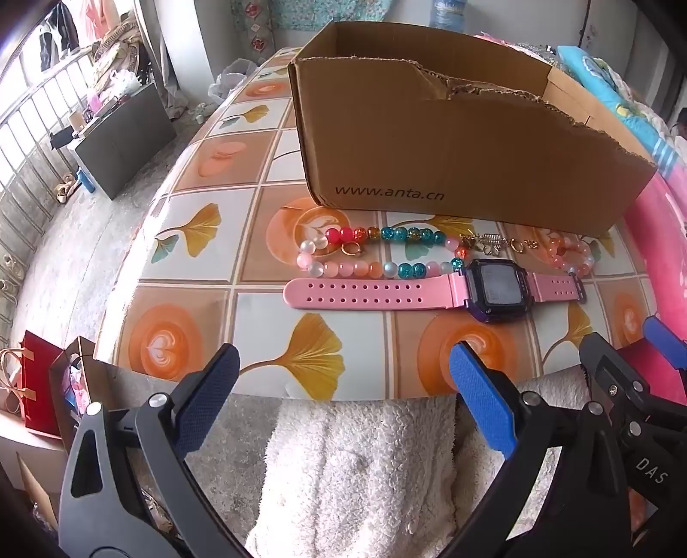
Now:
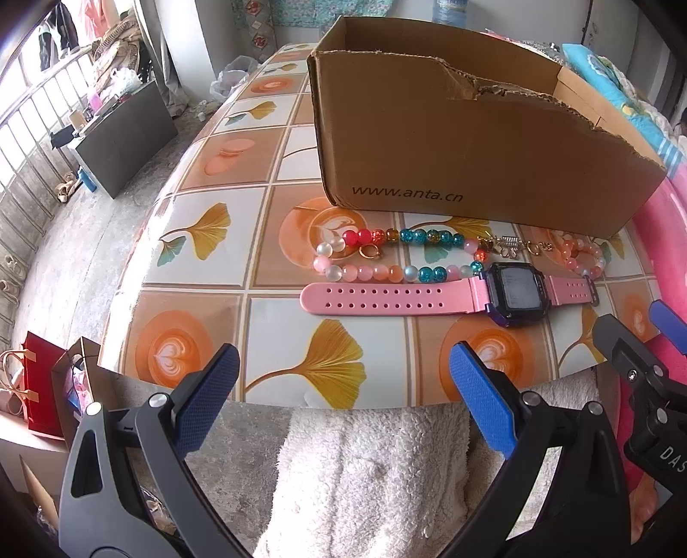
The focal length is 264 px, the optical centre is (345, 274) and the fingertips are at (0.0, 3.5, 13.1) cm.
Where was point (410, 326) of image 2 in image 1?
[389, 321]
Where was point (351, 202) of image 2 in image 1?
[334, 202]
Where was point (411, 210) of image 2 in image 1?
[393, 209]
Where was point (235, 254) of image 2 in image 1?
[224, 251]
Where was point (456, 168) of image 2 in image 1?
[435, 167]
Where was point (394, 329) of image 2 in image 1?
[373, 323]
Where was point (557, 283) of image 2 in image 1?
[541, 280]
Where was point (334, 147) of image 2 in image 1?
[316, 150]
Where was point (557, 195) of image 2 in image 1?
[541, 192]
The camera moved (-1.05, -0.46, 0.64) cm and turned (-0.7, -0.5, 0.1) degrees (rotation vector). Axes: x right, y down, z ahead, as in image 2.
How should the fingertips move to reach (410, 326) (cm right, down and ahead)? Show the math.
Same point in image 1: (389, 321)
Lens distortion: small
With the camera's turn undone = (389, 321) rotated by (0.7, 0.5, -0.1) degrees = (391, 318)
Disparity in x = 391 − 410 = -19 px
Pixels from centre = 391 − 345 = 46 px
Depth = (focal length × move right − pixels from centre × move ahead) / disparity = (264 × (-1.05) − 46 × 0.64) / (-19) = (-277.2 − 29.44) / (-19) = -306.64 / (-19) = 16.1 cm
Right of the camera ≈ 4.1 cm
Down from the camera ≈ 3.3 cm
Offset = (right, down, depth) − fingertips = (4.1, 3.3, 16.1) − (0.0, 3.5, 13.1) = (4.1, -0.2, 3.0) cm
Between the fingers? no
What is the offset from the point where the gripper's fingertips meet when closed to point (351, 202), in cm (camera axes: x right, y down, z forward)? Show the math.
Same point in image 1: (334, 202)
Lens distortion: small
With the camera's turn undone = (334, 202) rotated by (0.7, 0.5, -0.1) degrees = (336, 199)
Disparity in x = 336 − 351 = -15 px
Pixels from centre = 336 − 345 = -9 px
Depth = (focal length × move right − pixels from centre × move ahead) / disparity = (264 × (-1.05) − (-9) × 0.64) / (-15) = (-277.2 − (-5.76)) / (-15) = -271.44 / (-15) = 18.1 cm
Right of the camera ≈ 0.4 cm
Down from the camera ≈ -5.1 cm
Offset = (right, down, depth) − fingertips = (0.4, -5.1, 18.1) − (0.0, 3.5, 13.1) = (0.4, -8.6, 5.0) cm
Between the fingers? no
